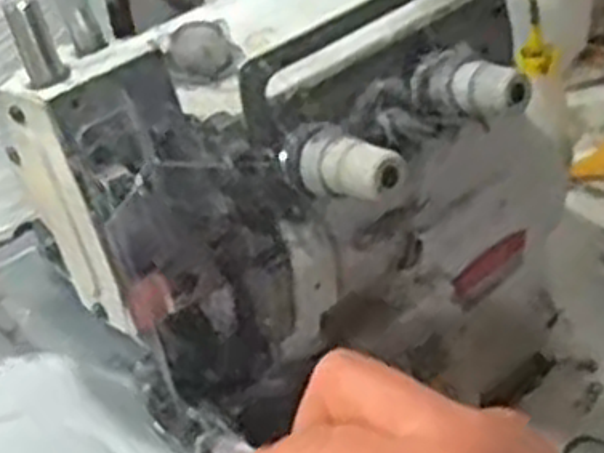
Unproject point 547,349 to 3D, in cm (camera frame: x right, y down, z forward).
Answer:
(12.3, 6.2, 55.1)

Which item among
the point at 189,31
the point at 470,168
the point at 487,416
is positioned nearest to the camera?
the point at 487,416

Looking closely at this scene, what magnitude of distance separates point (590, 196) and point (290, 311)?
0.990ft

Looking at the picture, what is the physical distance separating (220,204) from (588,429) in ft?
0.817

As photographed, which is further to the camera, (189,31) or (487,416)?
(189,31)

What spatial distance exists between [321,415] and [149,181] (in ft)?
0.307

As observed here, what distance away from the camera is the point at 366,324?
428 millimetres

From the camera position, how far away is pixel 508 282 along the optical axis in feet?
1.669

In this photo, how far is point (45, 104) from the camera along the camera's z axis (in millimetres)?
331

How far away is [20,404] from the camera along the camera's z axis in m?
0.400

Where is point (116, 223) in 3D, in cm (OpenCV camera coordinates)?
(-5.9, -0.1, 34.5)

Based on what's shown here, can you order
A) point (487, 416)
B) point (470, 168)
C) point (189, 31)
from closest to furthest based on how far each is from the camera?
point (487, 416) < point (189, 31) < point (470, 168)

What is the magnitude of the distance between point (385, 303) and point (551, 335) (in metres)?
0.157

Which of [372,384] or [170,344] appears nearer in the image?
[372,384]

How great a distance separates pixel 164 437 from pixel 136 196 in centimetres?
9.7

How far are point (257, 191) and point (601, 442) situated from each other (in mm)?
238

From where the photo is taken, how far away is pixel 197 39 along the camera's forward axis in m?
0.383

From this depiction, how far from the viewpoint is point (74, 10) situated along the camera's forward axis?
0.356 meters

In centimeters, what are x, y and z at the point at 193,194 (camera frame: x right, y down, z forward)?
(-3.6, -1.1, 36.2)

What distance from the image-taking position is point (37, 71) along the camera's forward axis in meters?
0.334

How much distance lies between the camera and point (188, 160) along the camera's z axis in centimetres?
35.7

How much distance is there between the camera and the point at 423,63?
403mm

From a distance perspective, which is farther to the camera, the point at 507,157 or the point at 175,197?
the point at 507,157
